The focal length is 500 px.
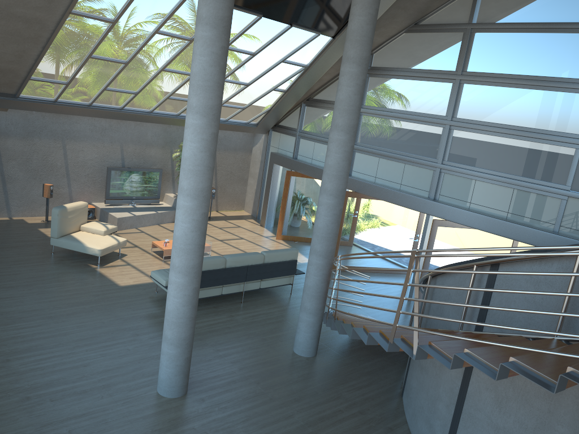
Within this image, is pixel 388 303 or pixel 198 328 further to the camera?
pixel 388 303

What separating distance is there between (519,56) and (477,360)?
24.5 feet

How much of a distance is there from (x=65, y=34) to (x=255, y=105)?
5.66 metres

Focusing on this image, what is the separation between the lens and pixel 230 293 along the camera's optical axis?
30.3 feet

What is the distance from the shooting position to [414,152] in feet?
35.4

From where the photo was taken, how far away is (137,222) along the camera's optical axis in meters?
13.1

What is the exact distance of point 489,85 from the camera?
9.47 m

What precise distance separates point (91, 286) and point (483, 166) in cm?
766

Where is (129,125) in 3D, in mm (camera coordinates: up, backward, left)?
(2495, -13701, 4364)

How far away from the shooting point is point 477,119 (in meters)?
9.69

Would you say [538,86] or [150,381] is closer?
[150,381]

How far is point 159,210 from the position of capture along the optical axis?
13.9 metres

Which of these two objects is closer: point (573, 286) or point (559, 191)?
point (573, 286)

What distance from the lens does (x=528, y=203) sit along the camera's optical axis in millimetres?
9075

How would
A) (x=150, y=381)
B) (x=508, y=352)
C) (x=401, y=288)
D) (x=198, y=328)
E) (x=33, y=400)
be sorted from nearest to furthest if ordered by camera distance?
(x=508, y=352)
(x=33, y=400)
(x=150, y=381)
(x=198, y=328)
(x=401, y=288)

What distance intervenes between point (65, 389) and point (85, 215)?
554 centimetres

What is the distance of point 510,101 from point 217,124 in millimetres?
6159

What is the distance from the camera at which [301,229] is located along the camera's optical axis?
1421 centimetres

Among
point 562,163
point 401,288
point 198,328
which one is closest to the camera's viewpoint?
point 198,328

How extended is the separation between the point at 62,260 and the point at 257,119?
6.88 meters

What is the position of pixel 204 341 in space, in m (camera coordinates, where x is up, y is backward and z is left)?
(-1.92, -7.75, 1.31)

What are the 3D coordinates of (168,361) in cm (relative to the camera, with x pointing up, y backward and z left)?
(-176, -610, 147)

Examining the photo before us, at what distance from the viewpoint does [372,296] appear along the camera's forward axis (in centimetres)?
1078
